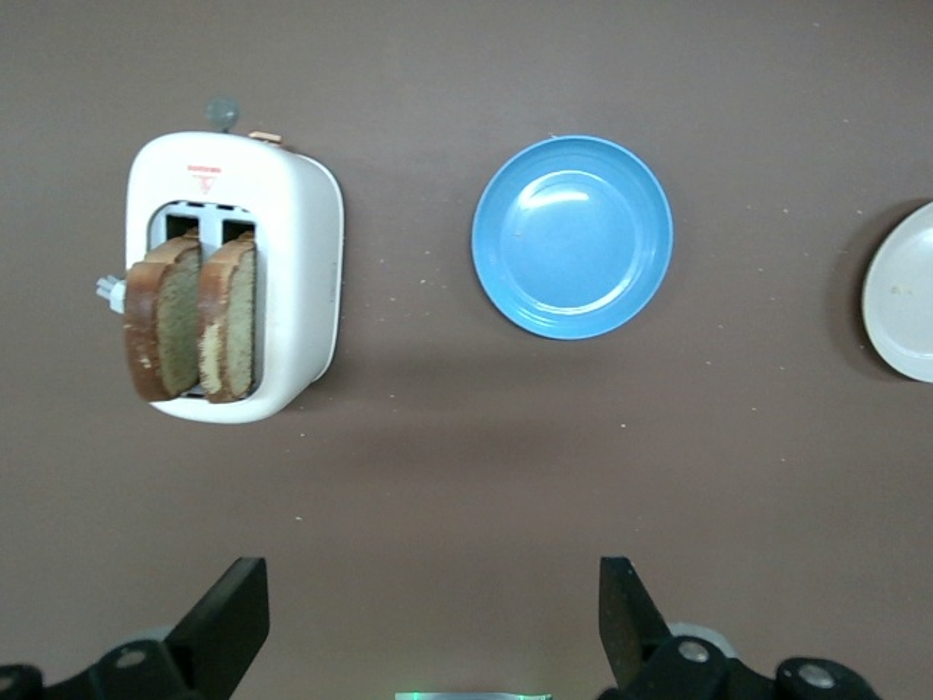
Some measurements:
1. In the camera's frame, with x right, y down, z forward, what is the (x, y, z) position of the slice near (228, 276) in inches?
(-6.1, -2.0, 14.1)
